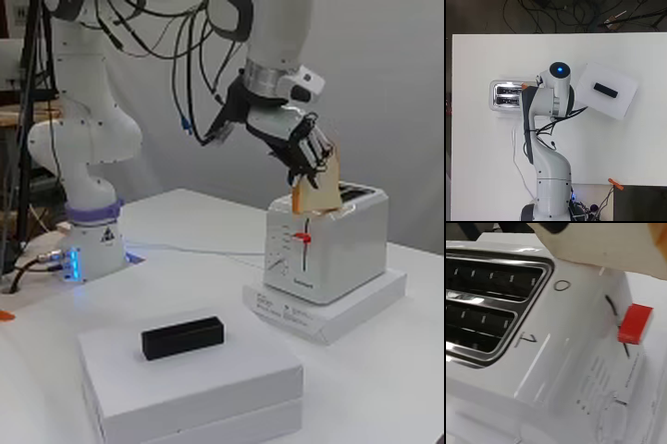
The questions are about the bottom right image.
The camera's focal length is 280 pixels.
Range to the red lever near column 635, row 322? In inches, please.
9 inches

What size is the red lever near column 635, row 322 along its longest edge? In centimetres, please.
3 centimetres

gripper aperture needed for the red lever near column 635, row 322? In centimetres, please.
2 centimetres

